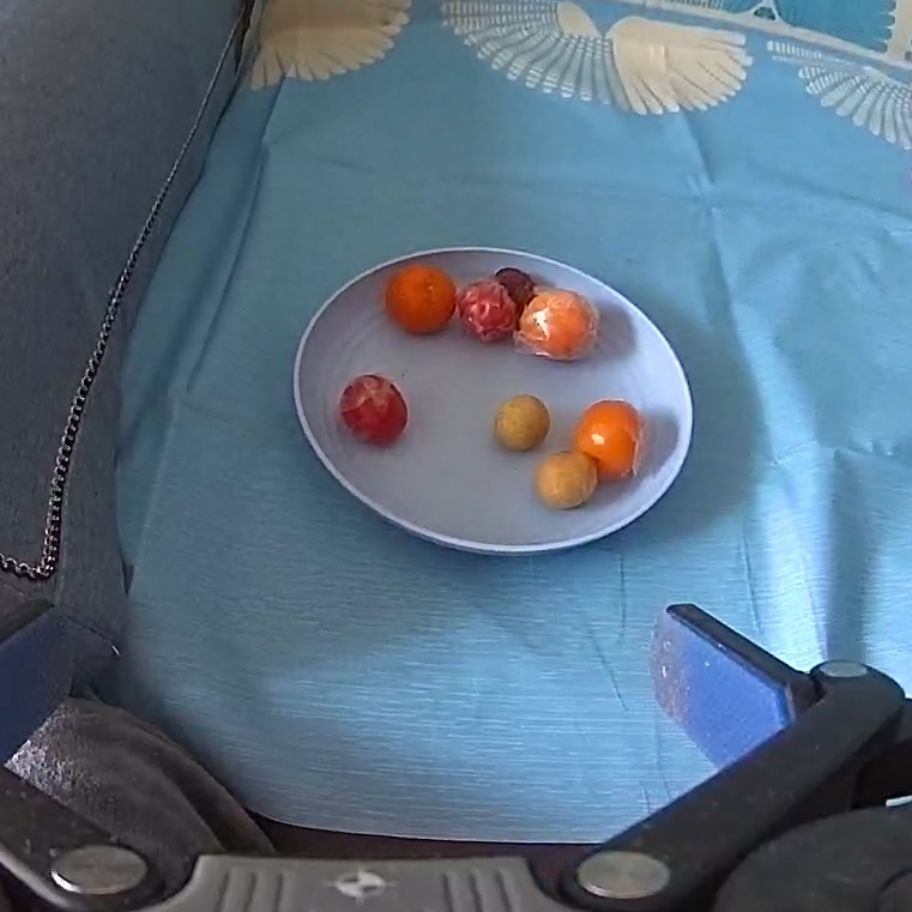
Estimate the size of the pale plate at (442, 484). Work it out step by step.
True span ~ 19.8 cm
Edge pixels: (295, 401), (690, 401)
Span in pixels = 690 - 295 = 395 px
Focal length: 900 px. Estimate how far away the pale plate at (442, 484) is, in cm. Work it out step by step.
Distance from the camera = focal length * true span / span in pixels = 900 * 19.8 / 395 = 45.1 cm
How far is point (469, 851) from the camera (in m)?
0.318
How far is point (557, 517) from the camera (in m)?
0.405
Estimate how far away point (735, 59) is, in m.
0.689
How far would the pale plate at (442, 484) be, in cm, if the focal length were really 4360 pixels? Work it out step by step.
Distance from the camera = focal length * true span / span in pixels = 4360 * 19.8 / 395 = 218.6 cm
